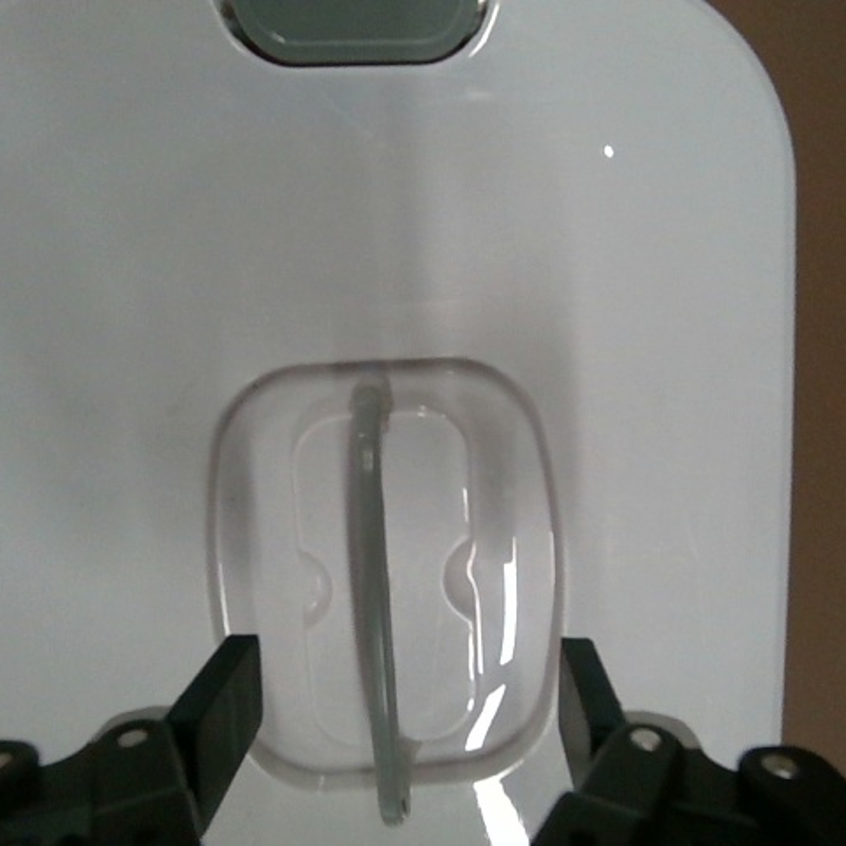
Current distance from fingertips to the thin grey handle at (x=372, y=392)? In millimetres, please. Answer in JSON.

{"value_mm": 75}

